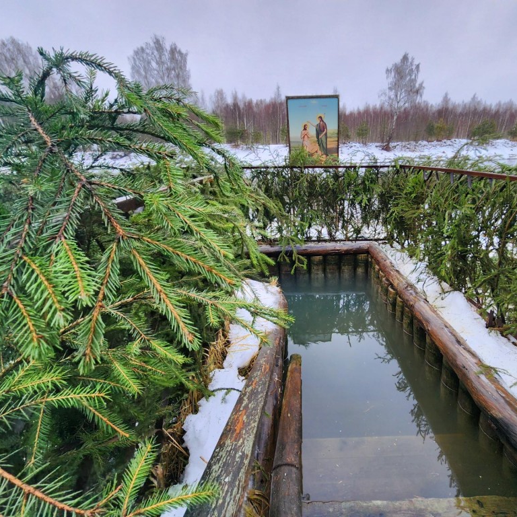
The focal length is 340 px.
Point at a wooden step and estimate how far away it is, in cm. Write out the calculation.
Location: (373, 469)
Opposite edges: (303, 468), (449, 469)
Size in pixels = √((449 - 303)² + (469 - 468)²) = 146 px
True size ≈ 101.1 cm
Depth = focal length × true size / size in pixels = 340 × 101.1 / 146 = 235.4 cm
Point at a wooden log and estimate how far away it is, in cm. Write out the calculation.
Location: (318, 249)
Opposite edges: (259, 250), (368, 248)
Size in pixels = √((368 - 259)² + (250 - 248)²) = 109 px
True size ≈ 155.5 cm
Depth = focal length × true size / size in pixels = 340 × 155.5 / 109 = 485.0 cm
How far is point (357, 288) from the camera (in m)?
4.80
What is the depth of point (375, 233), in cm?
542.1
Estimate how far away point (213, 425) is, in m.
1.98
